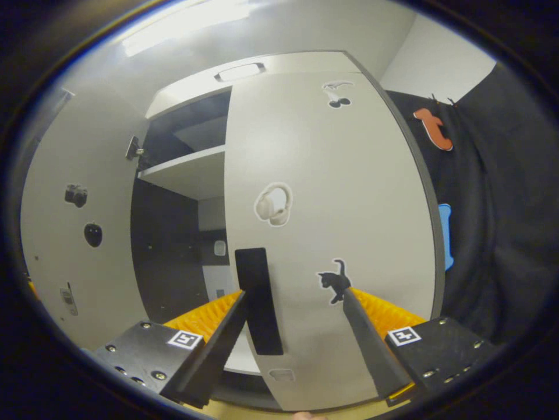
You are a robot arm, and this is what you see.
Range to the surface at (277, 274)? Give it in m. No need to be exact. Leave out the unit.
0.18
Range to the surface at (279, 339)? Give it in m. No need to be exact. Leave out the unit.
0.16
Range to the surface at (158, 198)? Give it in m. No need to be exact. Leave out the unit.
0.37
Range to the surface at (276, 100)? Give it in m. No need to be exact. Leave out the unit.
0.23
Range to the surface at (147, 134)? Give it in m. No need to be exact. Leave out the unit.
0.31
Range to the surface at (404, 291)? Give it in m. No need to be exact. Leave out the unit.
0.17
